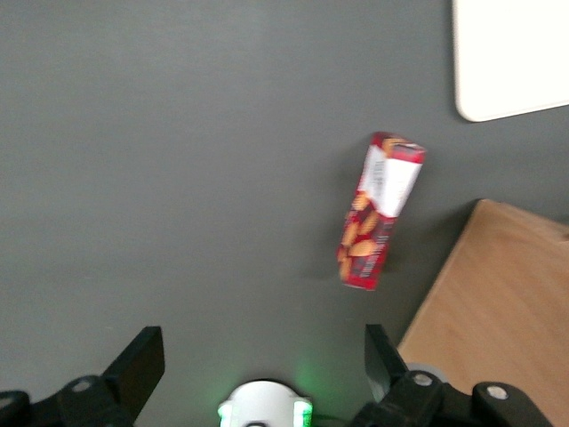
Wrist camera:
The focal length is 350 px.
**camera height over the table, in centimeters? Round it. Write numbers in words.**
fifty-three centimetres

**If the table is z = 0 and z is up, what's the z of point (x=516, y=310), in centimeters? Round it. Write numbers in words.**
eighteen centimetres

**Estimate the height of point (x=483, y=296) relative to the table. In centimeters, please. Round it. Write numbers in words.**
thirteen centimetres

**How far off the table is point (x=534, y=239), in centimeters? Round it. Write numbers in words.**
fourteen centimetres

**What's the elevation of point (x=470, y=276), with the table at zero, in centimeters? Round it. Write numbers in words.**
eight centimetres

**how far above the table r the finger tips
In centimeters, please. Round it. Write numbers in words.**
forty centimetres

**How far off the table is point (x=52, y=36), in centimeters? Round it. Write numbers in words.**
zero centimetres

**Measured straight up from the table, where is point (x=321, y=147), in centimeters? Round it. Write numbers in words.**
zero centimetres

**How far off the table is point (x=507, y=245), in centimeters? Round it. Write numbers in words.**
eleven centimetres

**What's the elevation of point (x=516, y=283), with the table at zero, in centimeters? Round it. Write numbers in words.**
sixteen centimetres

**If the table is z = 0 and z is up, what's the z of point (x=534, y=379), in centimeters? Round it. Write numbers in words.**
twenty-five centimetres

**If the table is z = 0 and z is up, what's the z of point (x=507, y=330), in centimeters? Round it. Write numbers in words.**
nineteen centimetres

